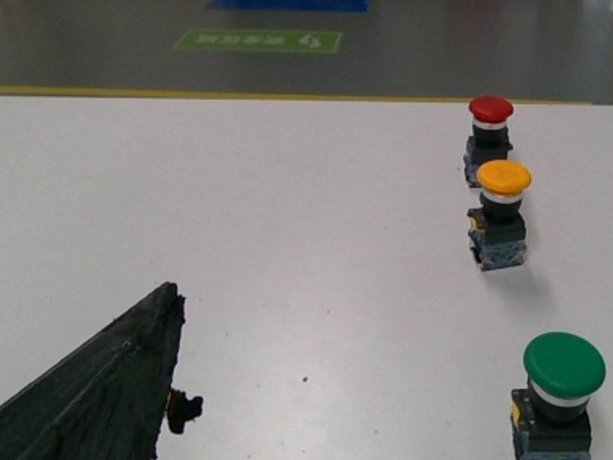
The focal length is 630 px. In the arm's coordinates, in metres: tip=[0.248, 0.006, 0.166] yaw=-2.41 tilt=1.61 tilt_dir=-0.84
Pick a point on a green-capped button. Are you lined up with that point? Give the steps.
Green-capped button: pixel (558, 405)
Going straight down, the gripper lands: below the picture
Gap right in the picture: about 0.066 m
Gap up in the picture: about 0.125 m
Picture right, in the arm's axes = (cos(yaw), sin(yaw)) = (cos(-2.41), sin(-2.41)) = (-0.744, -0.668)
Picture up, in the arm's axes = (-sin(yaw), cos(yaw)) = (0.668, -0.744)
Move = gap right * picture right + gap up * picture up = 0.066 * (-0.744, -0.668) + 0.125 * (0.668, -0.744) = (0.034, -0.137) m
Target = tip + move = (0.248, 0.006) + (0.034, -0.137) = (0.282, -0.131) m
Distance to move = sqrt(0.034^2 + (-0.137)^2) = 0.141 m
Lined up (within 0.02 m)? 0.141 >= 0.02, so no
